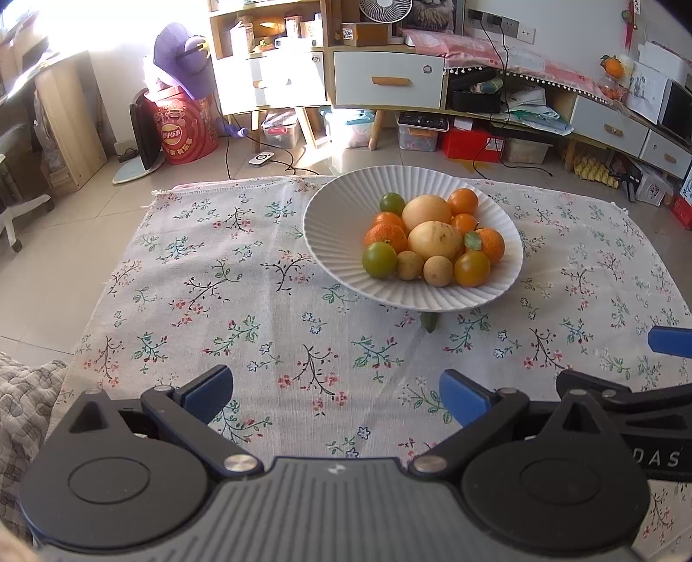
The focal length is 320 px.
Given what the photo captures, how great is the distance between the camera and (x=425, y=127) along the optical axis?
3.310 ft

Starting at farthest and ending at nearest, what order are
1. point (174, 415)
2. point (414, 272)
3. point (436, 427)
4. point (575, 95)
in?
point (575, 95) > point (414, 272) > point (436, 427) > point (174, 415)

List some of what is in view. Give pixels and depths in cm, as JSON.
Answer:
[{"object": "small green leaf", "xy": [429, 322], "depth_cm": 26.7}, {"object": "big white bowl", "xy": [337, 225], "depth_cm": 31.0}, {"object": "white cloth", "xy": [242, 294], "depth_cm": 29.5}]

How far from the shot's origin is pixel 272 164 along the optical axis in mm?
1085

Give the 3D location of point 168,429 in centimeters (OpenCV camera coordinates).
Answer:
(-4.4, 3.5, 7.1)

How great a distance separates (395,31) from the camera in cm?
88.3

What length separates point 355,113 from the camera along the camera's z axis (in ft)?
3.41

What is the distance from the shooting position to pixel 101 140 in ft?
4.26

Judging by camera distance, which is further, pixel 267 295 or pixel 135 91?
pixel 135 91

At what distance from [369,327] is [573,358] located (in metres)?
0.19

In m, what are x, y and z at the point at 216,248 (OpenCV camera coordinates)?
(-0.129, -0.050, 0.329)

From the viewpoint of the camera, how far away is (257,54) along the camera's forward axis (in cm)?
81.9

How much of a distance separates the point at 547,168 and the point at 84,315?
175.0cm

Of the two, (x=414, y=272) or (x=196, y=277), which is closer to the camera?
(x=414, y=272)

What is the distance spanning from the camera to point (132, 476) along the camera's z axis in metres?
0.05

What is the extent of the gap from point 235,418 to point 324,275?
0.15m

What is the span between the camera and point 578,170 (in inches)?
41.22

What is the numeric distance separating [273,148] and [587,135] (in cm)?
128.4
